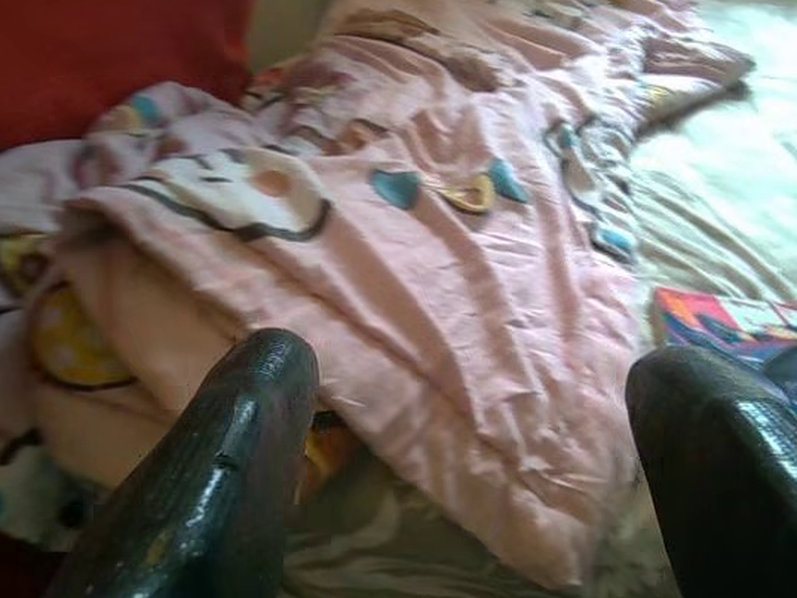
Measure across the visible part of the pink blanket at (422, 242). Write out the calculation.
Real span ~ 44.3 cm
Endpoints: (78, 163), (632, 291)
Span in the image = sqrt((632 - 78)**2 + (291 - 163)**2) = 569 px
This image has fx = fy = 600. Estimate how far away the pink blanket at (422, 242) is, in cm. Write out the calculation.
Depth = focal length * real span / span in the image = 600 * 44.3 / 569 = 46.7 cm
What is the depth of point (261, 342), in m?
0.096
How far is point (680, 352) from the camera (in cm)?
9.4
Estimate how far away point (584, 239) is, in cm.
52.0
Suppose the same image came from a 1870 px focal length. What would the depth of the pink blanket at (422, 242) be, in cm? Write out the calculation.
Depth = focal length * real span / span in the image = 1870 * 44.3 / 569 = 145.6 cm
